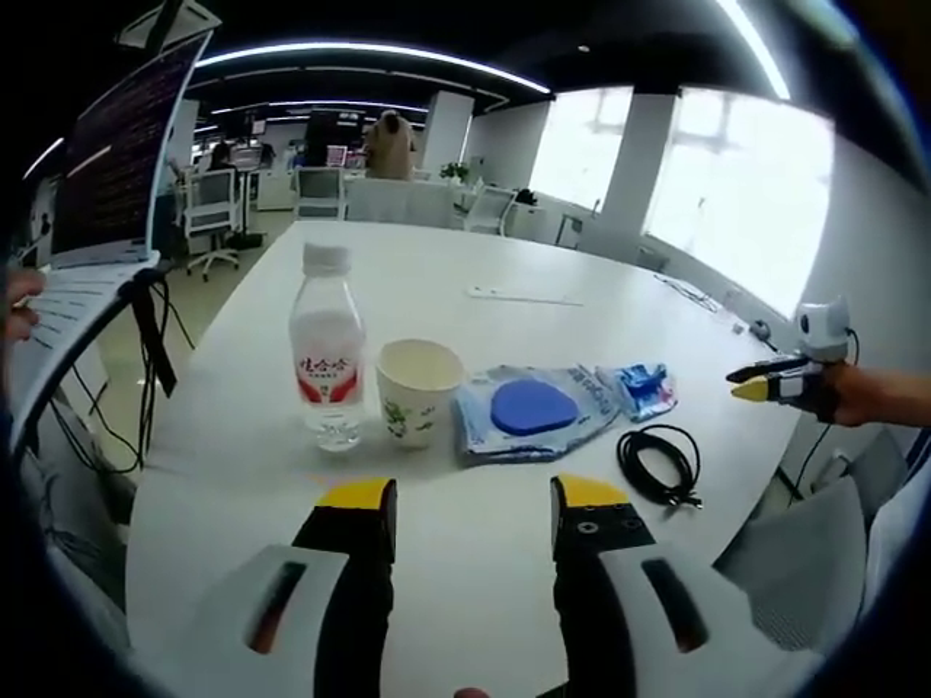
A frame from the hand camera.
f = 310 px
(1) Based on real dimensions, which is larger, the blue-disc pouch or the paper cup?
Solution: blue-disc pouch
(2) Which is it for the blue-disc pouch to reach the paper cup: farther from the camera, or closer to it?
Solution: closer
